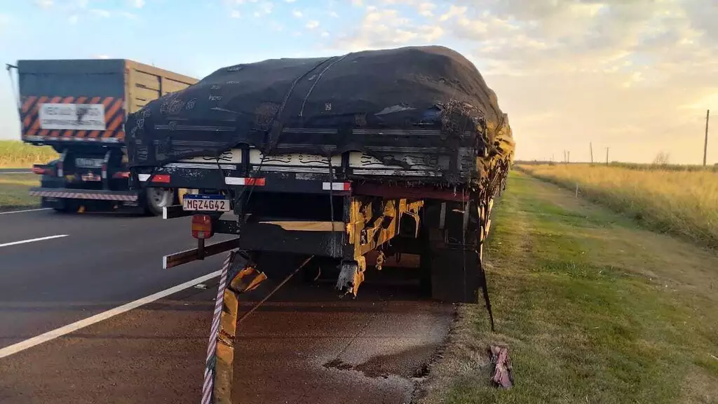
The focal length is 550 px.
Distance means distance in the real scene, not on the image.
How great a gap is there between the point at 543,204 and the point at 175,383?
21.4m

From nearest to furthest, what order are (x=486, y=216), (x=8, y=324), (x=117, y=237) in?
(x=8, y=324) < (x=486, y=216) < (x=117, y=237)

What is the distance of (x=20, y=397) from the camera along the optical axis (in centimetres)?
386

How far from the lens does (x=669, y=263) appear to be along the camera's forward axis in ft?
34.1

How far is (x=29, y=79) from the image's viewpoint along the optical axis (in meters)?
13.1

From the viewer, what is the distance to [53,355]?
4.61 meters

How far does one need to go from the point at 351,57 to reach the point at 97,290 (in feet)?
13.6

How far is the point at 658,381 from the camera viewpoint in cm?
446

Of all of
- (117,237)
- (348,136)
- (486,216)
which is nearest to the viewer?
(348,136)

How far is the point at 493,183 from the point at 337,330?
2510 millimetres

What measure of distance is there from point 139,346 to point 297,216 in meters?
1.83

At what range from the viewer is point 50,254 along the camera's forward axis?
8.59m

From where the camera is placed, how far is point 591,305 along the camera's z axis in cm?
664

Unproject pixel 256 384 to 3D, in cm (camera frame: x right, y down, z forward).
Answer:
(-79, 141, 425)

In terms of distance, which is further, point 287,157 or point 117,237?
point 117,237

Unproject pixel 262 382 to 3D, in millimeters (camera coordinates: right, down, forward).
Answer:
(-751, 1407, 4293)

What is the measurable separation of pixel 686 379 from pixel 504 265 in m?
4.38

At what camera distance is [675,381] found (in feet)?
14.7

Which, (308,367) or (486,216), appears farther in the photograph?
(486,216)

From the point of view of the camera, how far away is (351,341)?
5320 mm

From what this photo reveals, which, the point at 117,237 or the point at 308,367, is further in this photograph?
the point at 117,237

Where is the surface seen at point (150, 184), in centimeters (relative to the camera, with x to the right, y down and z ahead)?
(-189, -16, 499)

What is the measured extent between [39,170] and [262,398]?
12.5 m
